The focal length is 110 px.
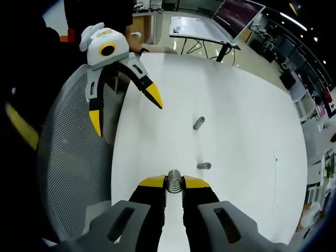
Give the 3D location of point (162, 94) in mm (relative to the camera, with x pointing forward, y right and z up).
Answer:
(337, -30, 104)

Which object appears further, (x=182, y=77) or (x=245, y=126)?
(x=182, y=77)

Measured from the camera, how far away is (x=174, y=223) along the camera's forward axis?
0.663 feet

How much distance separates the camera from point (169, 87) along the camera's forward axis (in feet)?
1.150

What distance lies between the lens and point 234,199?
0.233 m

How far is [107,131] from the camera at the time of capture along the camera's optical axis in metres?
0.271

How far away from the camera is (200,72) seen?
1.310 ft

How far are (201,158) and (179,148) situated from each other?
0.065m

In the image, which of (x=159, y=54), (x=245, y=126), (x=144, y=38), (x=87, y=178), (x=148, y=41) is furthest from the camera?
(x=148, y=41)

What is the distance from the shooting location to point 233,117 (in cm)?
33.4

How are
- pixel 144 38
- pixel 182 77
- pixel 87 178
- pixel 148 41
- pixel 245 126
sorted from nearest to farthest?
pixel 87 178
pixel 245 126
pixel 182 77
pixel 144 38
pixel 148 41

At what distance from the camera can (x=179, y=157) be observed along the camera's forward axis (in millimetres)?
270

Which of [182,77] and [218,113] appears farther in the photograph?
[182,77]

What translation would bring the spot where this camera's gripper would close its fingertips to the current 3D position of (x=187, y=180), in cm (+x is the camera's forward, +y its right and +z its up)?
(-2.8, 1.1, 1.2)

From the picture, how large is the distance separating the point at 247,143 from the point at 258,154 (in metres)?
0.066

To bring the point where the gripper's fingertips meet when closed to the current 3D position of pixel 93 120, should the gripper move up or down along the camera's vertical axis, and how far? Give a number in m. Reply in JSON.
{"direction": "up", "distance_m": 0.075}

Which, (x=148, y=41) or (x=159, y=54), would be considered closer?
(x=159, y=54)

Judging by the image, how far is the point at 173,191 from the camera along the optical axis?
0.314 feet

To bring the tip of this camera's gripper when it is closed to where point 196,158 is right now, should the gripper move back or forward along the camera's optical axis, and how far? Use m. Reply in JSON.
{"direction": "forward", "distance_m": 0.148}

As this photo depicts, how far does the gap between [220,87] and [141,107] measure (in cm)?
30.2

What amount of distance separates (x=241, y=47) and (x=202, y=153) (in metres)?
4.090

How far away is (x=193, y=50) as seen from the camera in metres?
1.756

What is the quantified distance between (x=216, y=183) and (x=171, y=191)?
0.214 metres

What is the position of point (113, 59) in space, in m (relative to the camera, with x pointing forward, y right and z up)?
(0.154, -0.105, 0.123)

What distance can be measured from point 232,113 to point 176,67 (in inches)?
11.00

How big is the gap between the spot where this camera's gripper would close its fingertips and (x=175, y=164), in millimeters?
140

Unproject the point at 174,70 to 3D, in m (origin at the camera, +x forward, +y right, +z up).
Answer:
(0.389, 0.010, 0.225)
